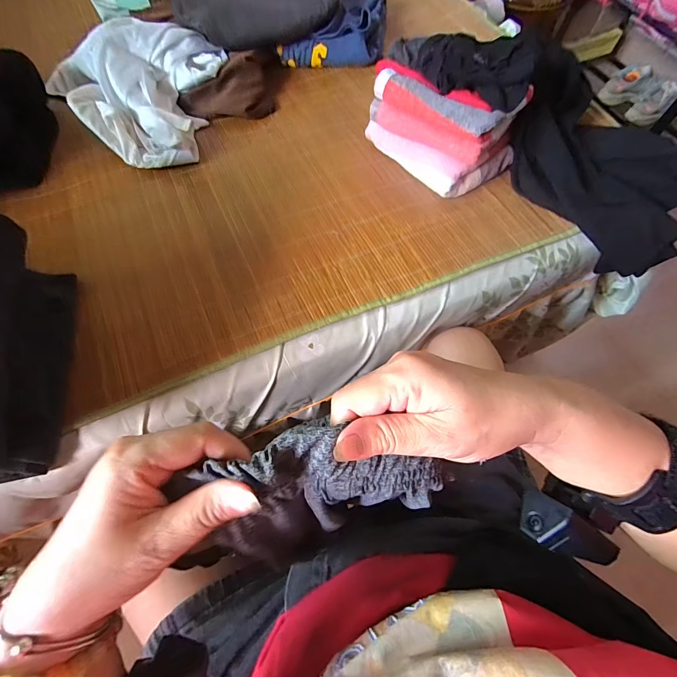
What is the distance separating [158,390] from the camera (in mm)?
427

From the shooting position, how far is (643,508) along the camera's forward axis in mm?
199

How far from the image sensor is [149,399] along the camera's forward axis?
0.425m

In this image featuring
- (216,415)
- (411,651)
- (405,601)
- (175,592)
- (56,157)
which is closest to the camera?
(411,651)

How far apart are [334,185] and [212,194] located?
20.2 cm

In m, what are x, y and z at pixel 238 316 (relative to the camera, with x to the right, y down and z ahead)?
(-0.134, -0.030, 0.464)

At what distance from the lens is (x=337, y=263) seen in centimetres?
49.8

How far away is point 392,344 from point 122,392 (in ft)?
1.162

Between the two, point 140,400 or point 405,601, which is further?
point 140,400

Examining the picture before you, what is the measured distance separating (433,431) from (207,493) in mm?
118

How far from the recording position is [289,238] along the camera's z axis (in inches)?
20.46

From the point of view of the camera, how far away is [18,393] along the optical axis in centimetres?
35.1

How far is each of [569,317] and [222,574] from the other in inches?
28.34

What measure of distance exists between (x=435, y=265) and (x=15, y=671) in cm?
50.6

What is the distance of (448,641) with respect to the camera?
21.2 cm

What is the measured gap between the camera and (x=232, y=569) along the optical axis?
1.224 ft

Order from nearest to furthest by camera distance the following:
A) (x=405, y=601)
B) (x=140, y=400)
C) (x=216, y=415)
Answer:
(x=405, y=601), (x=140, y=400), (x=216, y=415)

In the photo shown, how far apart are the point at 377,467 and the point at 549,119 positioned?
2.003 feet

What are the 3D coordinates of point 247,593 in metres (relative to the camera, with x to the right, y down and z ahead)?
(-0.095, 0.265, 0.358)

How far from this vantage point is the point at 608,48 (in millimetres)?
1435

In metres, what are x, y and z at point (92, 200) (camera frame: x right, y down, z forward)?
(-0.410, -0.229, 0.573)

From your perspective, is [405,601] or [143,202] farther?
[143,202]

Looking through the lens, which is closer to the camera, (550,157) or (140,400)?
(140,400)
